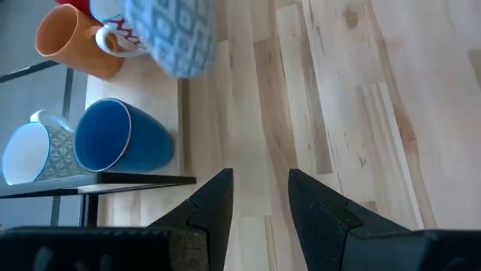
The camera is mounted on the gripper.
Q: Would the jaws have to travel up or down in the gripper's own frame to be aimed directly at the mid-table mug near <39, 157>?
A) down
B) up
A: A
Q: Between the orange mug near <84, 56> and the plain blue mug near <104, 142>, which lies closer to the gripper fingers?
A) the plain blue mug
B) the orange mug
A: A
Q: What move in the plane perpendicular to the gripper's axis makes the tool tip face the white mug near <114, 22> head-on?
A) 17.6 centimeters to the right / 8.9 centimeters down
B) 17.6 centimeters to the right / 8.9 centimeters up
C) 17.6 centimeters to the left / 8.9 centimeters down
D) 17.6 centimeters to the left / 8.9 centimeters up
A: D
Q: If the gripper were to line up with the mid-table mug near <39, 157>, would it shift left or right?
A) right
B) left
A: B
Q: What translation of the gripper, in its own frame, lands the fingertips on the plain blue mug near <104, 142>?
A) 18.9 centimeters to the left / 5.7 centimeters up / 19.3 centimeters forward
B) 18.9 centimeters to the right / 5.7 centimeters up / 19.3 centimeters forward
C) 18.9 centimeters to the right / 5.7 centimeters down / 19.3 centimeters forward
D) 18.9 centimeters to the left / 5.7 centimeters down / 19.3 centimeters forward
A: D
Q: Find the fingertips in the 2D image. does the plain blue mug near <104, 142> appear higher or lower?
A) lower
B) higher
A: B
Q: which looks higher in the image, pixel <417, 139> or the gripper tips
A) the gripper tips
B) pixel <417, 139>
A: B
